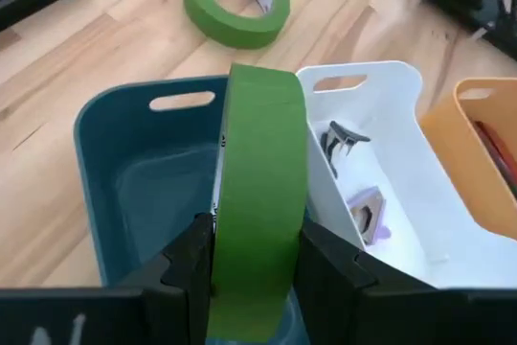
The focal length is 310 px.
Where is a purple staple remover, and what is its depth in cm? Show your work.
Position in the image: (367, 204)
Endpoints: (361, 191), (382, 238)
Span in the image = sqrt((382 - 361)**2 + (238 - 191)**2) = 51 px
True span ~ 4.7 cm
Distance = focal length * true span / span in the image = 310 * 4.7 / 51 = 28.6 cm
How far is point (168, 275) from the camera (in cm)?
6.3
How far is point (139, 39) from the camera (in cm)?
30.6
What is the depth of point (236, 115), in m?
0.099
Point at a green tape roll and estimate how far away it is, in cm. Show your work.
Position in the image: (238, 32)
Endpoints: (195, 24), (283, 24)
Span in the image = 283 - 195 = 88 px
True span ~ 9.6 cm
Distance = focal length * true span / span in the image = 310 * 9.6 / 88 = 33.8 cm
